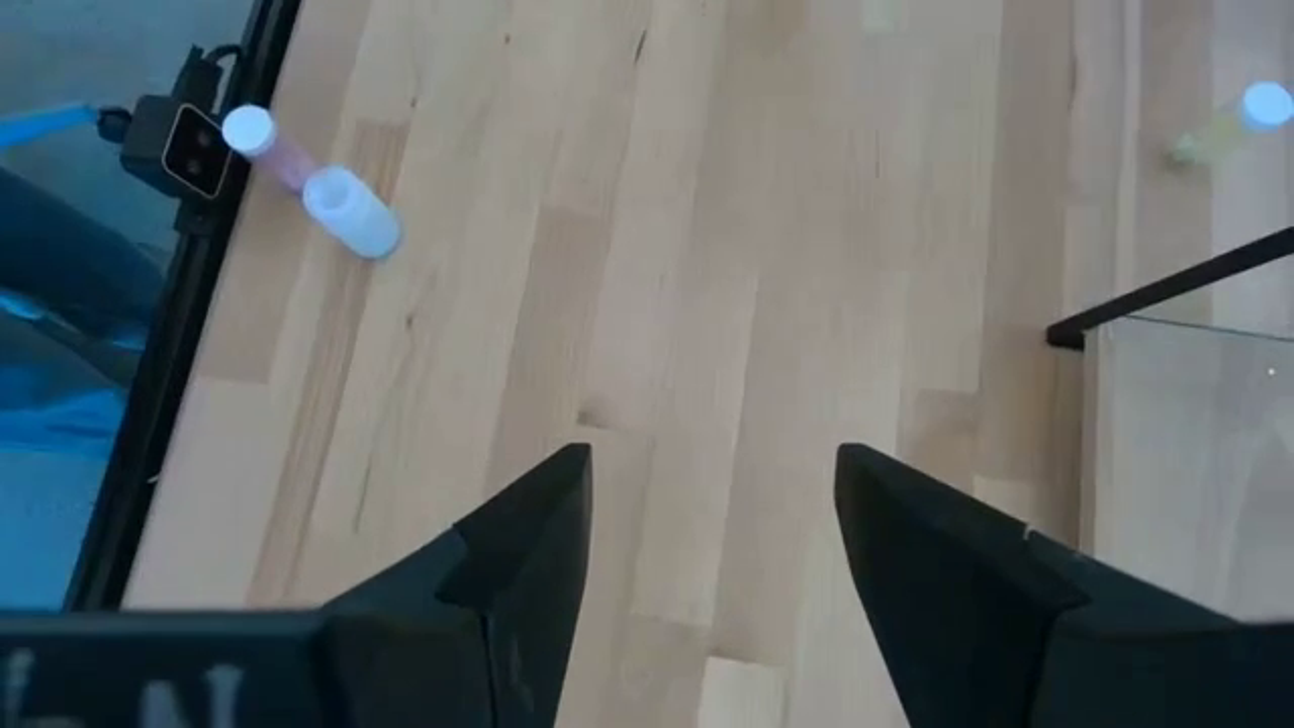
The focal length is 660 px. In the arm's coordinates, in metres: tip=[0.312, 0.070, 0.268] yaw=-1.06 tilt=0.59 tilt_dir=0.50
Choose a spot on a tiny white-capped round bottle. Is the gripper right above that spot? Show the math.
Tiny white-capped round bottle: at (344, 205)
Going straight down, the gripper lands at: (660, 506)
Offset right in the picture ≈ -0.170 m
Offset up in the picture ≈ 0.154 m
Picture right, in the arm's axes = (cos(yaw), sin(yaw)) = (cos(-1.06), sin(-1.06)) = (0.489, -0.872)
Picture up, in the arm's axes = (-sin(yaw), cos(yaw)) = (0.872, 0.489)
Move = offset right · picture right + offset up · picture up = -0.170 · (0.489, -0.872) + 0.154 · (0.872, 0.489) = (0.051, 0.224) m
New position = tip + move = (0.312, 0.070) + (0.051, 0.224) = (0.363, 0.294) m
Distance to move = √(0.051² + 0.224²) = 0.230 m
Lined up (within 0.02 m)? 0.230 ≥ 0.02, so no
